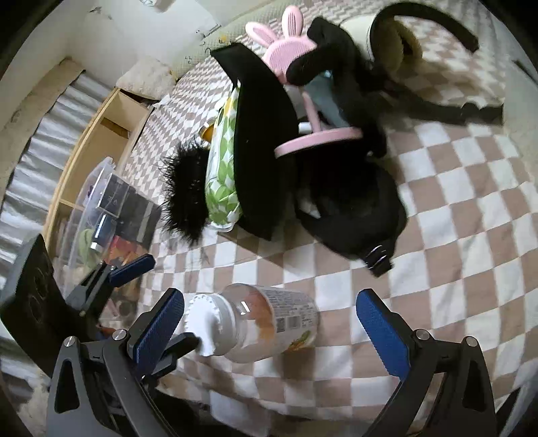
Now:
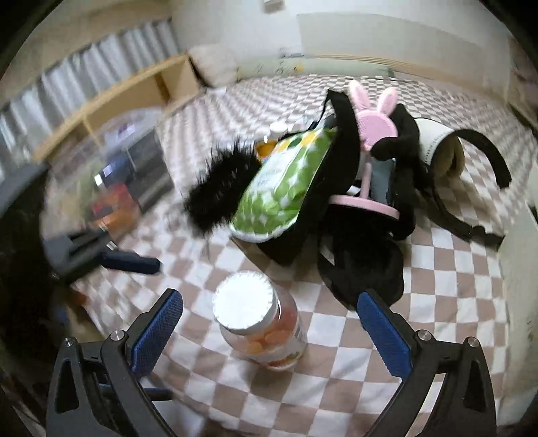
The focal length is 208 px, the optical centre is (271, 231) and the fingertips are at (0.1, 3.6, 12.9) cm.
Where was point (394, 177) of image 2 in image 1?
[337, 92]
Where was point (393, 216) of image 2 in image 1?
[353, 137]
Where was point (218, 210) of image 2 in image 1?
[200, 212]
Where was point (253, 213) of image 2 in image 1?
[215, 206]
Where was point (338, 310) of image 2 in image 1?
[340, 264]
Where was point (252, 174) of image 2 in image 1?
[206, 166]
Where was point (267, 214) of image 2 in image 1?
[222, 202]
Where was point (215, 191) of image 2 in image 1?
[186, 198]
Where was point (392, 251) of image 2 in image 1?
[377, 174]
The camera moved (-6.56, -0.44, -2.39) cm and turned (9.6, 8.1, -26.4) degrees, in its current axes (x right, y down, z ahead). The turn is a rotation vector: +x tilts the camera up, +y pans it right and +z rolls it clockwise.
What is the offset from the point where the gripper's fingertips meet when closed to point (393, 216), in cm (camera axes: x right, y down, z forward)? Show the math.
In image 1: (353, 137)
Lens distortion: too large to triangulate
Depth by eye ≈ 19.6 cm
Right of the camera ≈ 13.1 cm
Down from the camera ≈ -1.5 cm
From the fingertips = (right, down, depth) - fingertips = (13.1, -1.5, 19.6) - (0.1, 3.6, 12.9) = (13.0, -5.1, 6.7) cm
Between the fingers? no
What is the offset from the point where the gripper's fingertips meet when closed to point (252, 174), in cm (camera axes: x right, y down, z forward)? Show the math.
In image 1: (206, 166)
Lens distortion: small
Without the rotation = (206, 166) rotated by (-9.6, -8.1, 26.4) degrees = (206, 171)
Shift in x = 206 - 252 = -46 px
Pixels from centre = 206 - 271 = -65 px
Depth = (focal length * move right - pixels from centre * move ahead) / shift = (208 * (-6.56) - (-65) * (-2.39)) / (-46) = (-1364.48 - 155.35) / (-46) = -1519.83 / (-46) = 33.0 cm
Right of the camera ≈ -3.0 cm
Down from the camera ≈ -9.2 cm
From the fingertips = (right, down, depth) - fingertips = (-3.0, -9.2, 33.0) - (0.1, 3.6, 12.9) = (-3.1, -12.8, 20.1) cm
Between the fingers? no
